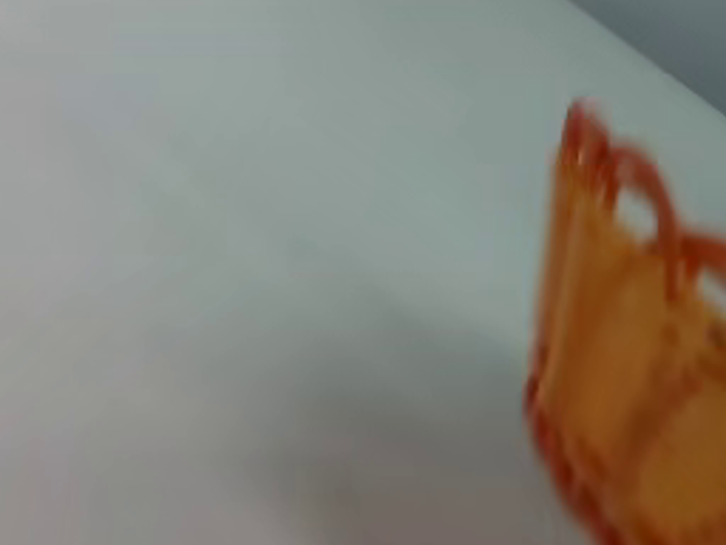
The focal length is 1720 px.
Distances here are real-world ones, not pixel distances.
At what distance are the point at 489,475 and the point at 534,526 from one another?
18 mm

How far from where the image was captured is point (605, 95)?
0.739 metres

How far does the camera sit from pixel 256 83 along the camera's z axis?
55.9 centimetres

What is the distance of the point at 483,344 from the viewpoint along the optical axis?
488mm

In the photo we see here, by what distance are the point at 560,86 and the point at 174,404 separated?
36.7 cm

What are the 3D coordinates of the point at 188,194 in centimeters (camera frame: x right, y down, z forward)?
(-4.8, -2.1, 47.4)

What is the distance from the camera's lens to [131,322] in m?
0.409

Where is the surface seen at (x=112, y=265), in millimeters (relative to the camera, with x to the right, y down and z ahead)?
(-61, -2, 425)

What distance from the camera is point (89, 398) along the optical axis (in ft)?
1.235

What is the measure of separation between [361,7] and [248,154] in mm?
175

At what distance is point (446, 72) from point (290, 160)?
152mm

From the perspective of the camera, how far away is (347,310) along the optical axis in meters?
0.466

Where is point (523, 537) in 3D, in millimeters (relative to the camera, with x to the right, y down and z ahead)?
(39, 64, 417)

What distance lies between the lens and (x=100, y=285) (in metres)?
0.415

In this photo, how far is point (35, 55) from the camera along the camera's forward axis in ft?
1.625

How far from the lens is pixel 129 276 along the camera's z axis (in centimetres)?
42.4
